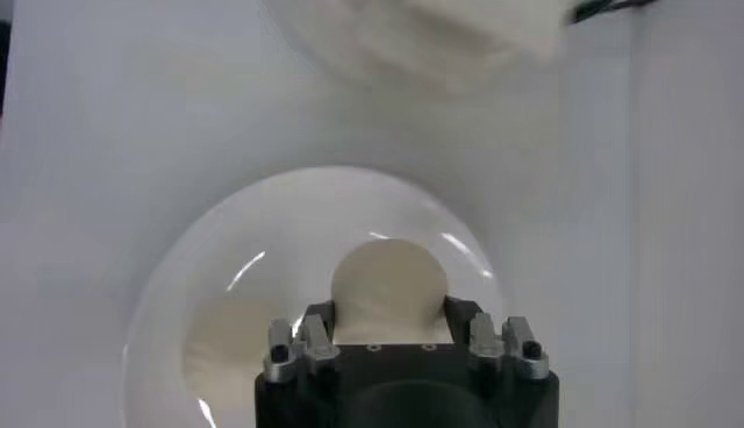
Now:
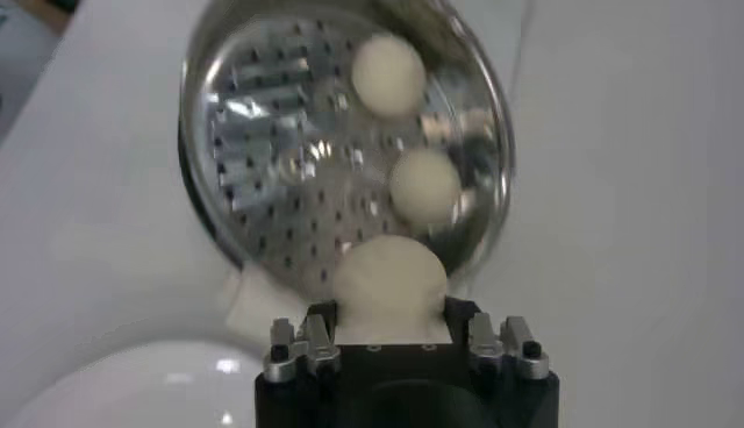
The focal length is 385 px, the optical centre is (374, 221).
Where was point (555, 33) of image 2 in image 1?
out of view
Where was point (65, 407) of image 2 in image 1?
[204, 271]
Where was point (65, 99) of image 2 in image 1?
out of view
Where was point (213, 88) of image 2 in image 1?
out of view
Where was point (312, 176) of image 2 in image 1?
out of view
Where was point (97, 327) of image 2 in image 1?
[207, 178]
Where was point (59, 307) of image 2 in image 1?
[157, 160]
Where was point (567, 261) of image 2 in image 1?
out of view
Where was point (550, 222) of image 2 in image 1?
out of view
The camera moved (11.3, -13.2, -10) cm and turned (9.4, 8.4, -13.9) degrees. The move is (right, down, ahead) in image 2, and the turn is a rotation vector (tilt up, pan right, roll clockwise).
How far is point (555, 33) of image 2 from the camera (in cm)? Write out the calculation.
Same point in image 1: out of view, so can't triangulate
Estimated depth ≈ 66.8 cm
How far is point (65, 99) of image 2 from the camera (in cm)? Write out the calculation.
Same point in image 1: out of view, so can't triangulate
Estimated depth ≈ 40.0 cm
